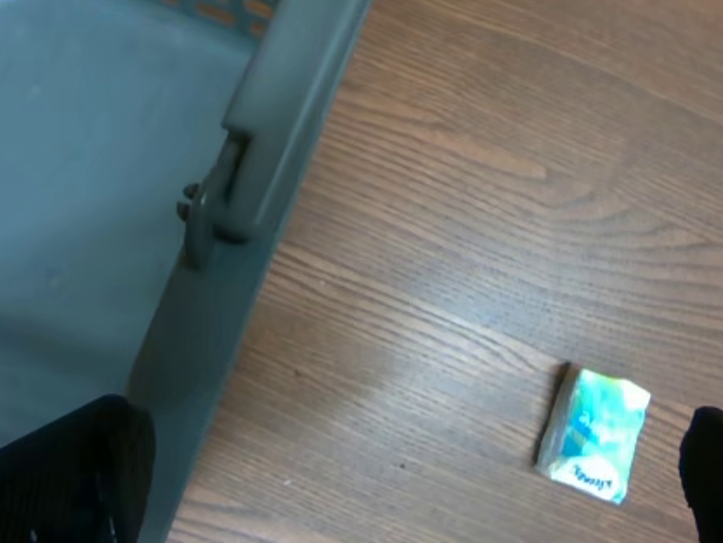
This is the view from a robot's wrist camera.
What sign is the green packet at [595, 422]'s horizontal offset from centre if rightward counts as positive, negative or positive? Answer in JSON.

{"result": "positive"}

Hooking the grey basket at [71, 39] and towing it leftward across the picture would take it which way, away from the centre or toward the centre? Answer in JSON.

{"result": "away from the centre"}

